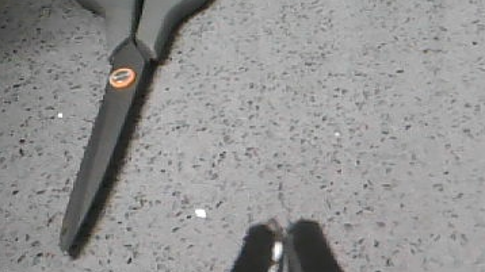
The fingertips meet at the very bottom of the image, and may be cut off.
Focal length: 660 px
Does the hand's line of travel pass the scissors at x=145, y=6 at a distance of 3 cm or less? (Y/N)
N
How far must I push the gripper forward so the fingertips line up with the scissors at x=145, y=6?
around 21.0 cm
